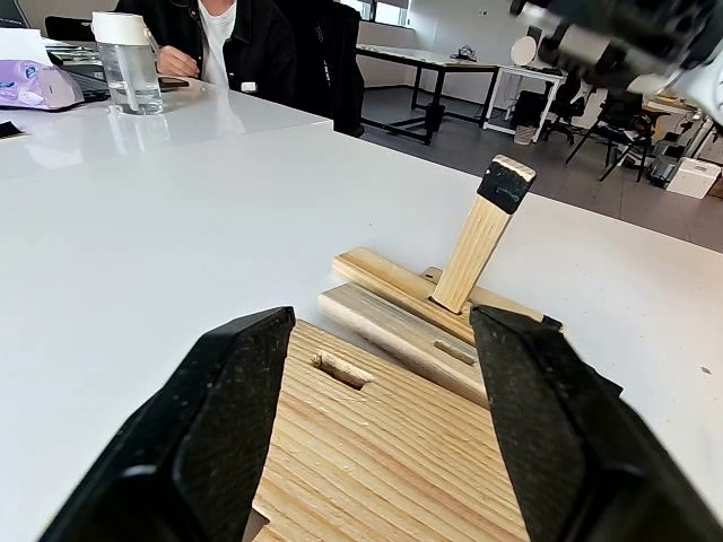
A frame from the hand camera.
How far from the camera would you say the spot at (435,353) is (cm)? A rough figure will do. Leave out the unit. 22
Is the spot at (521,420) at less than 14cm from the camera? Yes.
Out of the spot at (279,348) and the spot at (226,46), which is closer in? spot at (279,348)
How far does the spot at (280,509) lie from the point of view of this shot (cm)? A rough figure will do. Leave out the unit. 14
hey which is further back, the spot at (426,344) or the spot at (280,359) spot at (426,344)
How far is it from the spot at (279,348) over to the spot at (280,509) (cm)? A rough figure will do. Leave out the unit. 9
